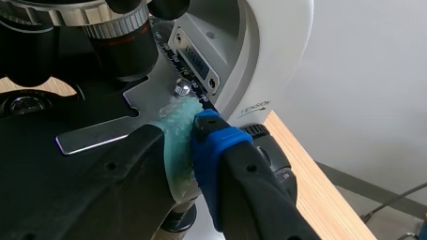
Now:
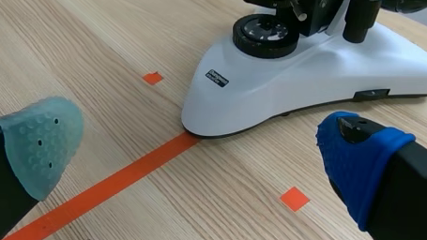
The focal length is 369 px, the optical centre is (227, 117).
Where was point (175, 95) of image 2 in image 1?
out of view
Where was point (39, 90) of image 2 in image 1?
out of view
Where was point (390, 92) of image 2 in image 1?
out of view
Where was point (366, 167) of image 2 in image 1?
on the gripper
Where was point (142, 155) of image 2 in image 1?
out of view
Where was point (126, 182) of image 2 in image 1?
out of view
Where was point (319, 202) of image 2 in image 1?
out of view
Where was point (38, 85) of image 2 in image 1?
out of view
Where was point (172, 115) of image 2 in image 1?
out of view
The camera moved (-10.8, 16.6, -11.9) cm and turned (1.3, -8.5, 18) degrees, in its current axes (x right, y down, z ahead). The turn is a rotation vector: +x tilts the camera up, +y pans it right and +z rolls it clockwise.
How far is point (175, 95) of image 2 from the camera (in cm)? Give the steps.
Match in image 1: out of view, so can't triangulate
Estimated depth ≈ 40.8 cm
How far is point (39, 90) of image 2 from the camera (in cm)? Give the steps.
Match in image 1: out of view, so can't triangulate
Estimated depth ≈ 40.4 cm
